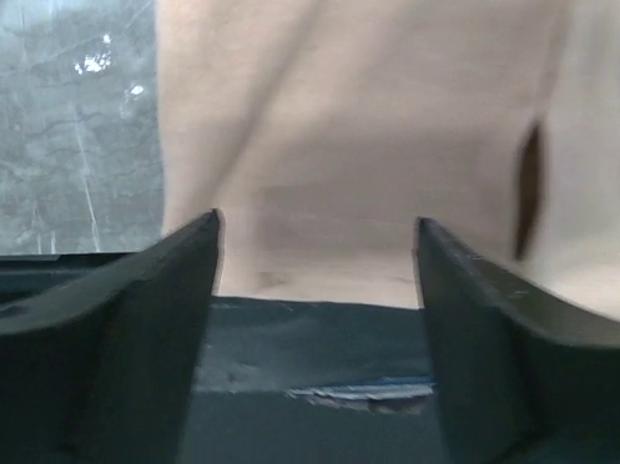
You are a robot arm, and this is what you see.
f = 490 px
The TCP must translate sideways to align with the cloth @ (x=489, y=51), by 2.2 inches right.
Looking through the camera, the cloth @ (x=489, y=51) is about 6.3 inches away.
